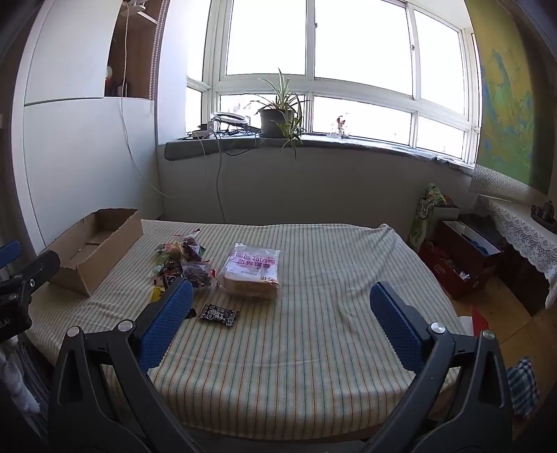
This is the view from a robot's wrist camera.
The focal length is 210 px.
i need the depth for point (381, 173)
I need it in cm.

78.2

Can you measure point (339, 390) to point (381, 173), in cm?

79.8

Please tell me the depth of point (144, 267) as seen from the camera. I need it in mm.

337

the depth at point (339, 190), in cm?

81.3

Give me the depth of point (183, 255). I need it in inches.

14.1

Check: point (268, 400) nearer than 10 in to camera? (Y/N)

Y

